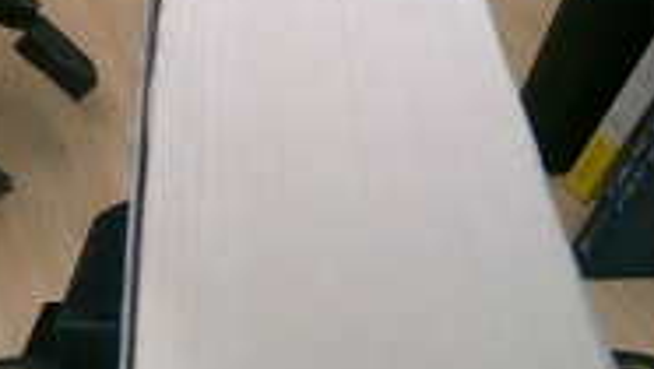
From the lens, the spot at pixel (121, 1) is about 17.2 inches away.
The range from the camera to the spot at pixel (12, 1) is 12.8 inches.
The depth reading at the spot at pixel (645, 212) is 12.9 inches.
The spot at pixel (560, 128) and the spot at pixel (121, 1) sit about 9.8 inches from each other.
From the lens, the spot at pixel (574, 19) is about 13.4 inches away.
